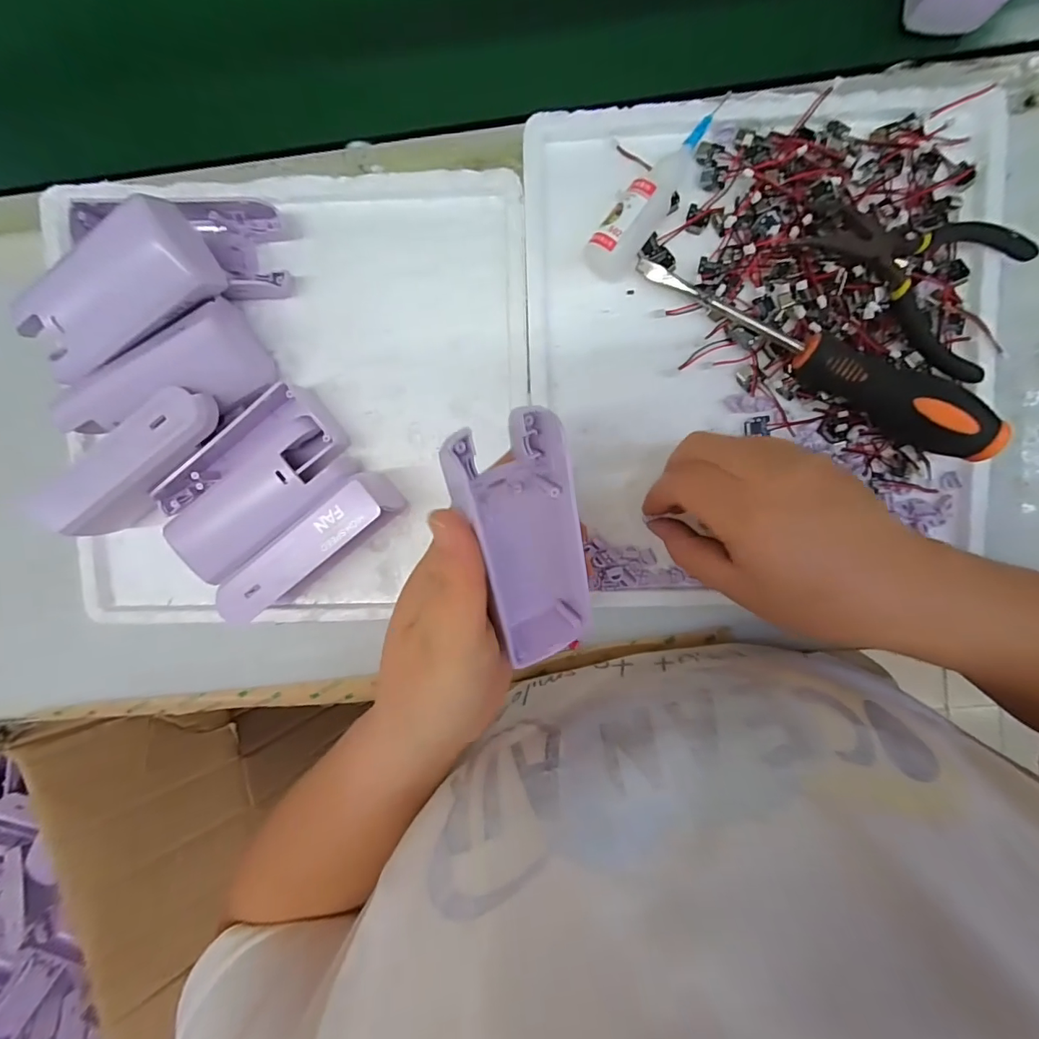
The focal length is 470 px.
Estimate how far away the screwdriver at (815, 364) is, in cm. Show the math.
Edges: (647, 279), (1006, 424)
Actual size across the view ~ 20.2 cm
Apparent size = sqrt((1006 - 647)**2 + (424 - 279)**2) = 387 px
Distance from the camera = focal length * actual size / apparent size = 470 * 20.2 / 387 = 24.5 cm
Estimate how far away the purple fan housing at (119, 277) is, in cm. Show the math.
Edges: (21, 335), (190, 224)
Actual size across the view ~ 10.1 cm
Apparent size = sqrt((190 - 21)**2 + (335 - 224)**2) = 202 px
Distance from the camera = focal length * actual size / apparent size = 470 * 10.1 / 202 = 23.5 cm
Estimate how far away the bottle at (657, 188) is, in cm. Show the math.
Edges: (728, 94), (616, 281)
Actual size across the view ~ 11.5 cm
Apparent size = sqrt((728 - 616)**2 + (281 - 94)**2) = 218 px
Distance from the camera = focal length * actual size / apparent size = 470 * 11.5 / 218 = 24.8 cm
